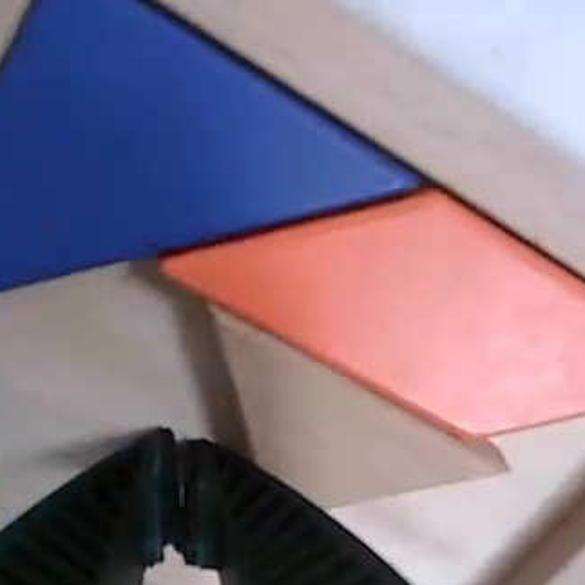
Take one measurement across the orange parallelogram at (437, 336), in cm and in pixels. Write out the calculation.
Actual size ≈ 2.7 cm
Edges: (402, 404), (496, 226)
Size in the image = sqrt((496 - 402)^2 + (404 - 226)^2) = 201 px
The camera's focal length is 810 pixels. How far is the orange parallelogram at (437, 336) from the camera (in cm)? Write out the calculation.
Depth = focal length * actual size / size in the image = 810 * 2.7 / 201 = 10.9 cm
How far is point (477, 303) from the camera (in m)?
0.107
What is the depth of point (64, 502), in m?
0.109
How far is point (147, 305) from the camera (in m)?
0.114
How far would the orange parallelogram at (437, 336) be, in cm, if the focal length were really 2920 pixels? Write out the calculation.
Depth = focal length * actual size / size in the image = 2920 * 2.7 / 201 = 39.2 cm
